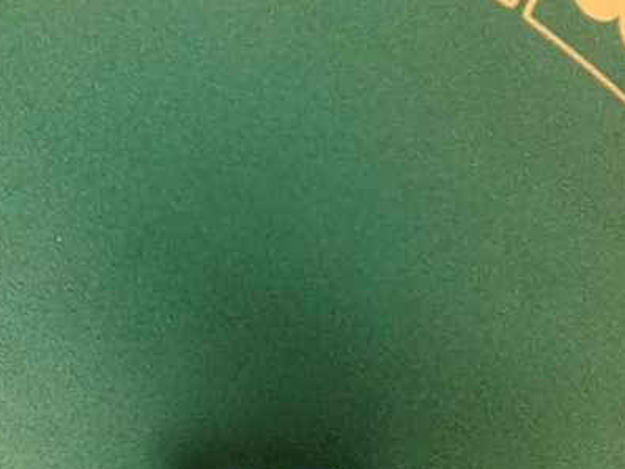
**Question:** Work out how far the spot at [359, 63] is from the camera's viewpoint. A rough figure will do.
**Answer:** ~105 mm

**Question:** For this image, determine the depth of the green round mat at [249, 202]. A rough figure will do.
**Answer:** ~103 mm

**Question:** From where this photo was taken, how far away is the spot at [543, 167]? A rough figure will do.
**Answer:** ~109 mm

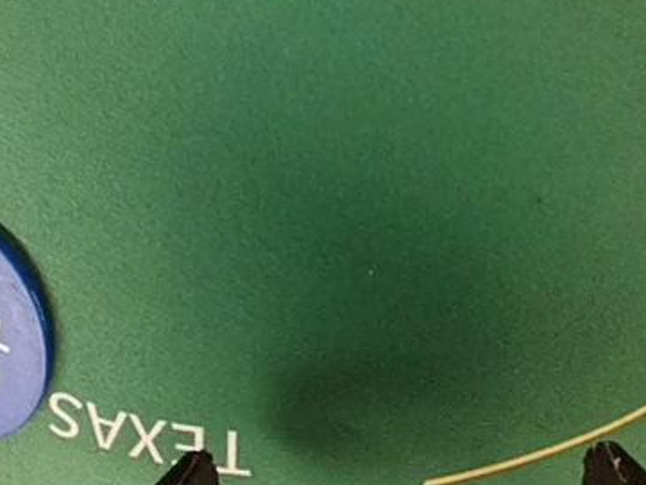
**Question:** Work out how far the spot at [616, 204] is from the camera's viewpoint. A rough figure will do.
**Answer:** ~111 mm

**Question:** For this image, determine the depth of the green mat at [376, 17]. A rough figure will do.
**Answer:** ~102 mm

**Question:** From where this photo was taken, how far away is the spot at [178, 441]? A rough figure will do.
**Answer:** ~119 mm

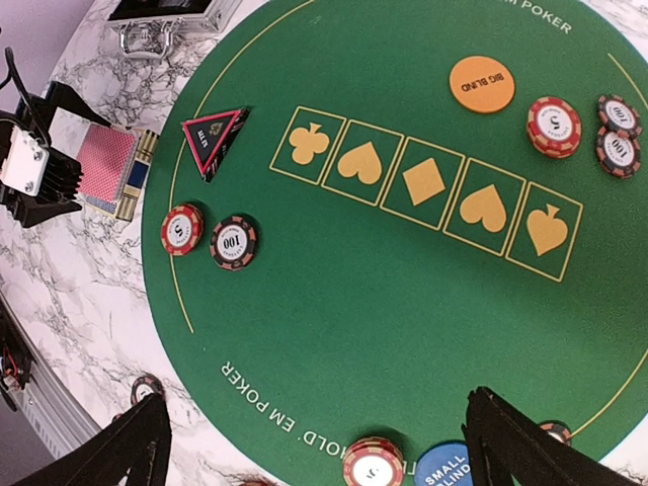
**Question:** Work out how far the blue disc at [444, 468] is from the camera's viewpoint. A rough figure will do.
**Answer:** ~188 mm

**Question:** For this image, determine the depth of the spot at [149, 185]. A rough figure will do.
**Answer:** ~304 mm

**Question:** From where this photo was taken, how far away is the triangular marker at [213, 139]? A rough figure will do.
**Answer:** ~273 mm

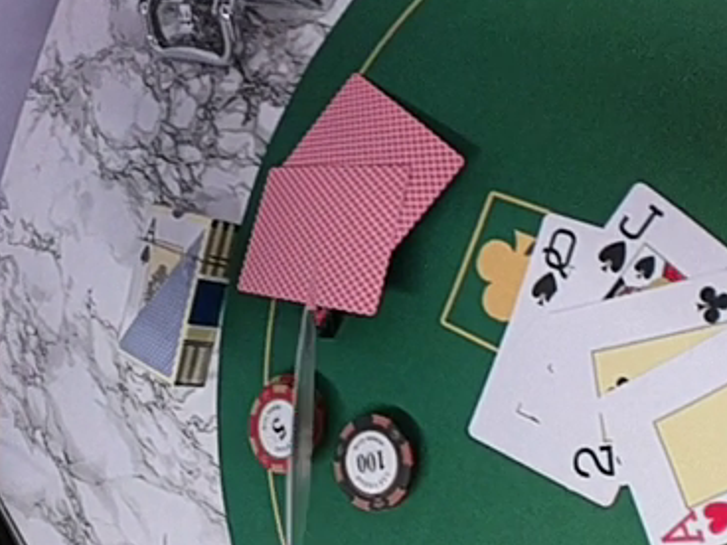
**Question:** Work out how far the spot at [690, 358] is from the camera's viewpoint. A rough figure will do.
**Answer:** ~206 mm

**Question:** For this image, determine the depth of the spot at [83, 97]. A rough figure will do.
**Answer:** ~506 mm

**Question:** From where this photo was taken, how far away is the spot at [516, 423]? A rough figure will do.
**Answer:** ~241 mm

